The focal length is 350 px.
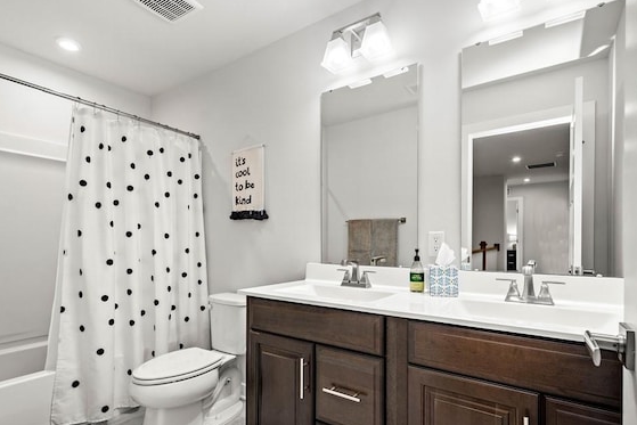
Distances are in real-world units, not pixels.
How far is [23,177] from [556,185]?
3325 millimetres

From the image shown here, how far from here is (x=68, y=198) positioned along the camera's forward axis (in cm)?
208

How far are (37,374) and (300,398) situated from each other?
1600 millimetres

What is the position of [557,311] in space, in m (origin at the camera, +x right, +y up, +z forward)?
(0.87, -0.36, 1.24)

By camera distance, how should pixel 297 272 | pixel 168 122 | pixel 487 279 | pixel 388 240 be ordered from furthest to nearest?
pixel 168 122, pixel 297 272, pixel 388 240, pixel 487 279

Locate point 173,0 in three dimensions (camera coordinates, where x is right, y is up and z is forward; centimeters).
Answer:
(-82, 120, 201)

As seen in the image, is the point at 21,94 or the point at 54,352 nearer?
the point at 54,352

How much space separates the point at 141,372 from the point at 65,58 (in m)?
2.37

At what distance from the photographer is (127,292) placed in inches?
90.6

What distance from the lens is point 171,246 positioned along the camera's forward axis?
257 cm

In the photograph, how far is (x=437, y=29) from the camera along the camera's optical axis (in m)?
1.76

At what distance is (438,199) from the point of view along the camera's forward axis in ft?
5.64

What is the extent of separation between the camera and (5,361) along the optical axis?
2378 mm

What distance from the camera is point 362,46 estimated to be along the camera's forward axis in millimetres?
1925

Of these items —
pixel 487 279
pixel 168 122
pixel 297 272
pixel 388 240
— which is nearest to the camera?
pixel 487 279

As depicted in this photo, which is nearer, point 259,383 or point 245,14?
point 259,383

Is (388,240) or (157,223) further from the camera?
(157,223)

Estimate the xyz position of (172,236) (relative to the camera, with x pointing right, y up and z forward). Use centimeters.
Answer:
(-108, -18, 258)

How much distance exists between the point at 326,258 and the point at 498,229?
38.1 inches

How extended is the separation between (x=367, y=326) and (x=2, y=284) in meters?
2.58

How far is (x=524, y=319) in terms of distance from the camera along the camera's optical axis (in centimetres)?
130

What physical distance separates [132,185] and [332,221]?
1384 mm

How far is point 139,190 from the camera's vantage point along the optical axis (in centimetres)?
243
